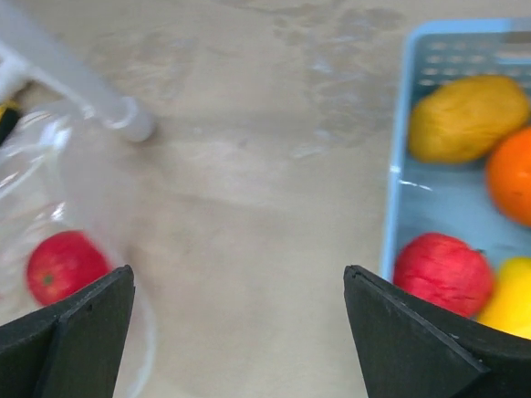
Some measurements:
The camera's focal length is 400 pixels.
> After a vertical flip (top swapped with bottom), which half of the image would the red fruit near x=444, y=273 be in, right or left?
Right
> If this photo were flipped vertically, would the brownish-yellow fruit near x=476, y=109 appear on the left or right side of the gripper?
Right
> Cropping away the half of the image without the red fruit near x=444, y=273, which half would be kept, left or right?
Right
